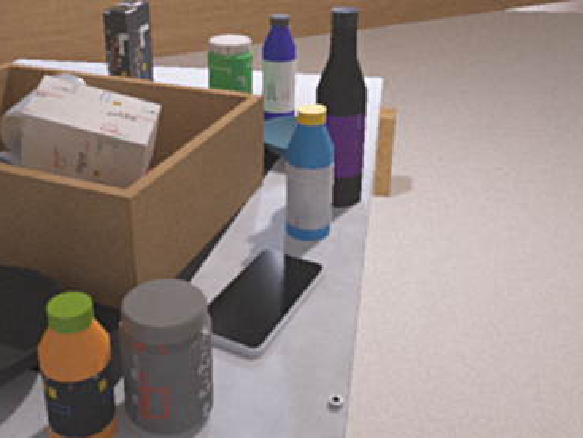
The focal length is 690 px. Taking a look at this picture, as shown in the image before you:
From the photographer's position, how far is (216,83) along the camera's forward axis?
0.979m

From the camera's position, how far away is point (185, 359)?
483 millimetres

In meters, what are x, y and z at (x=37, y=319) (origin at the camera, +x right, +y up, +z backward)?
(-0.224, -0.089, -0.599)

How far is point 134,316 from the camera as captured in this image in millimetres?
478

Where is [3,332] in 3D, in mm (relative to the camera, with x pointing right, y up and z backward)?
(-254, -100, -599)

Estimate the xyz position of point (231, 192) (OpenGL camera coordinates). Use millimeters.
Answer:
(-70, 30, -789)

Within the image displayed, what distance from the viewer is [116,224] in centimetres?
59.8

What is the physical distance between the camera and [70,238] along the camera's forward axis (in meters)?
0.626

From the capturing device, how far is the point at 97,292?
644 mm

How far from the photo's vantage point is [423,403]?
1.478 metres

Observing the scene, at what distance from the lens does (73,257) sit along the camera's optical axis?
2.085 feet

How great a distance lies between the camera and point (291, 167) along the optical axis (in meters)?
0.733
